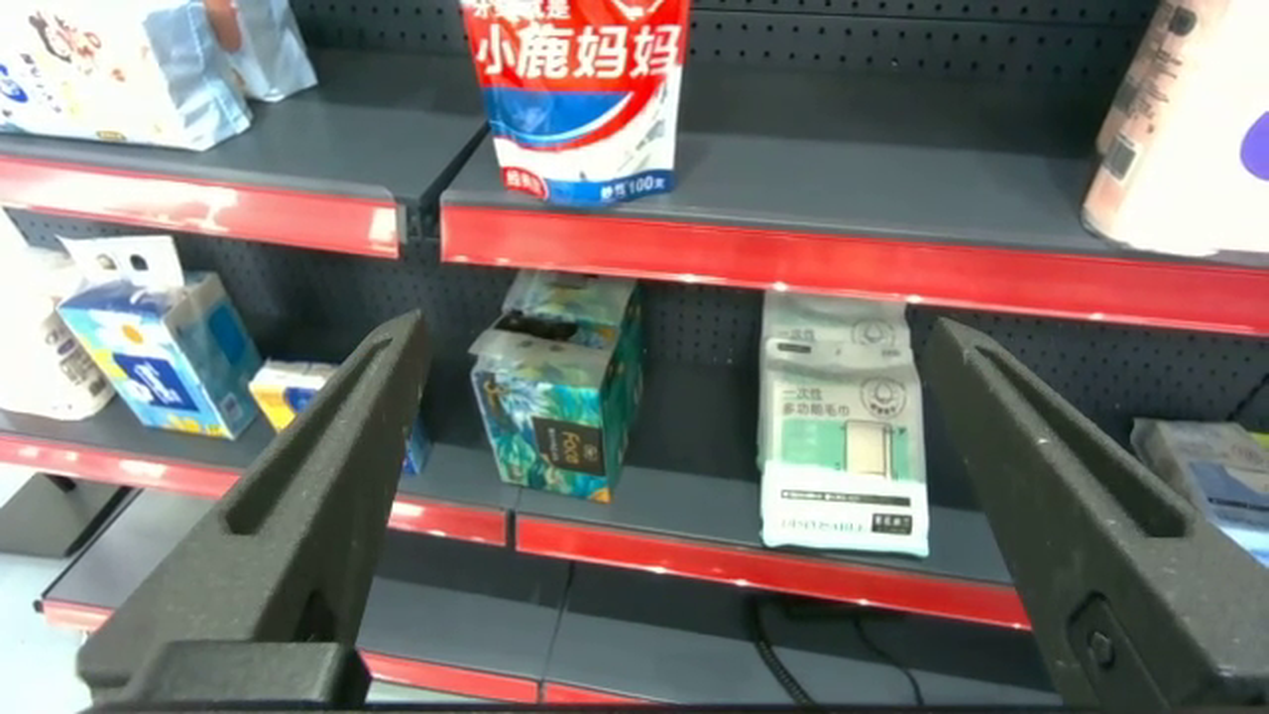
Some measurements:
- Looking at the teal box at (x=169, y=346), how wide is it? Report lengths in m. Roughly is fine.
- 0.17 m
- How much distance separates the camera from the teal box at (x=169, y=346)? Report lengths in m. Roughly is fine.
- 0.69 m
